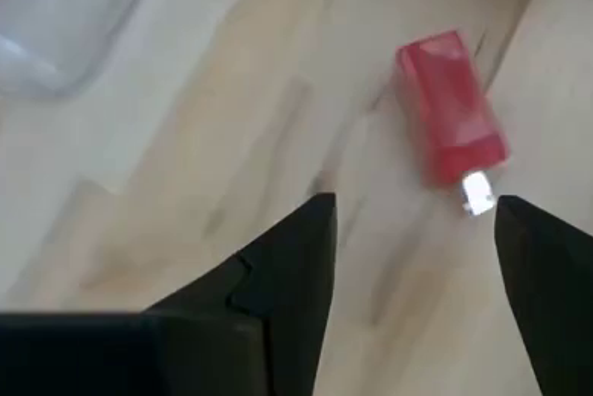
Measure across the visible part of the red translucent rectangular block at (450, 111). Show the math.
Physical size ≈ 5.6 cm
Opposite edges: (426, 38), (471, 173)
Apparent size = √((471 − 426)² + (173 − 38)²) = 142 px
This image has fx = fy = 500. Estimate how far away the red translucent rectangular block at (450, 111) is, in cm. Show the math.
Depth = focal length × physical size / apparent size = 500 × 5.6 / 142 = 19.7 cm
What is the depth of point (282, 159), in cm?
23.5
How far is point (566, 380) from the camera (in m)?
0.076
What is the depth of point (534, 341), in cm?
8.7
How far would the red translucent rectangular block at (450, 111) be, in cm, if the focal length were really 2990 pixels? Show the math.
Depth = focal length × physical size / apparent size = 2990 × 5.6 / 142 = 117.9 cm
